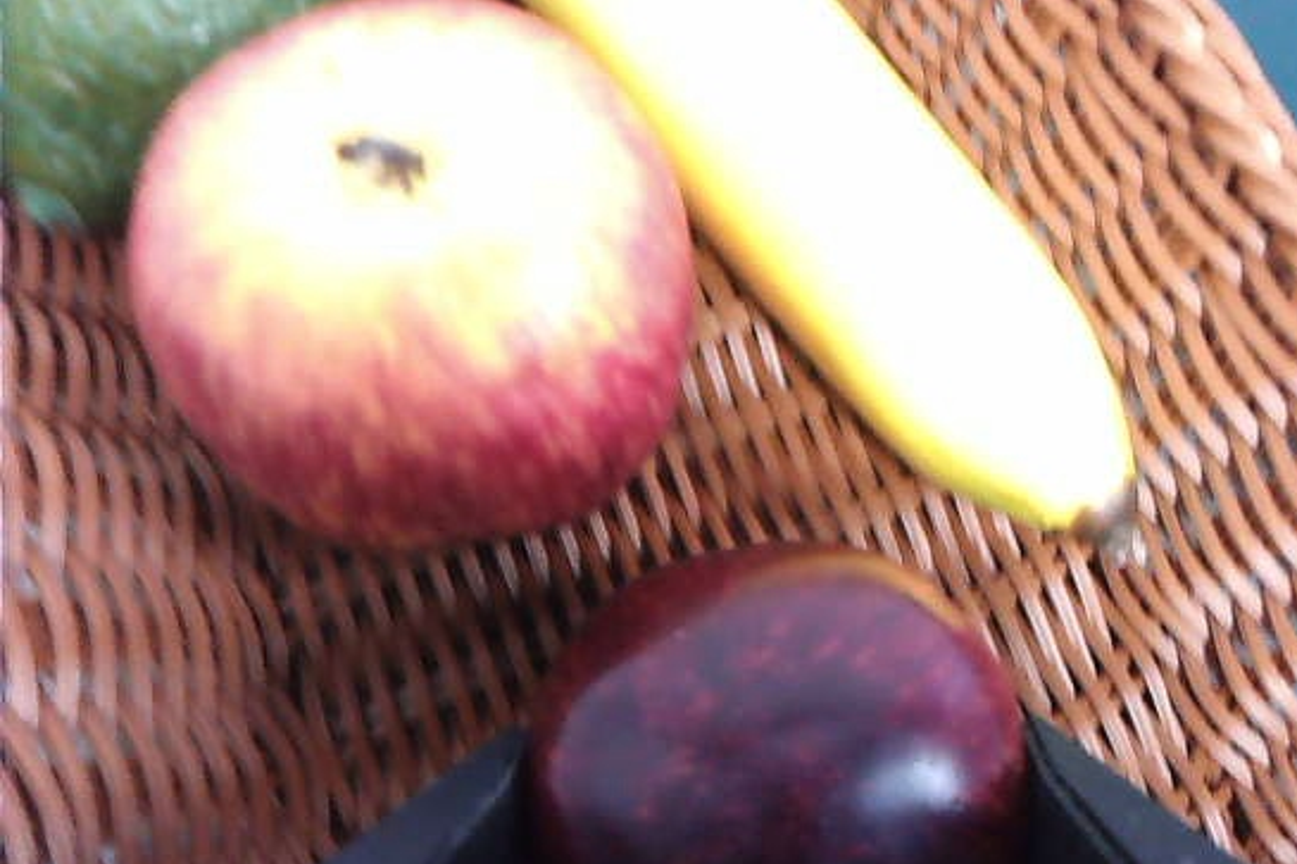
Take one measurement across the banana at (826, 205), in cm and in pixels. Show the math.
True size ≈ 3.9 cm
Opposite edges: (741, 275), (935, 117)
Size in pixels = √((935 − 741)² + (275 − 117)²) = 250 px
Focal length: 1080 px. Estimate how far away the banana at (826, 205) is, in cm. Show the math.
Depth = focal length × true size ÷ size in pixels = 1080 × 3.9 ÷ 250 = 16.8 cm
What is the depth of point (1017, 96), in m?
0.182
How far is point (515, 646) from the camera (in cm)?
17.3
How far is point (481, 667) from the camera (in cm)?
17.1
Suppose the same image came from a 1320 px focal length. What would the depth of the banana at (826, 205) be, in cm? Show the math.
Depth = focal length × true size ÷ size in pixels = 1320 × 3.9 ÷ 250 = 20.6 cm
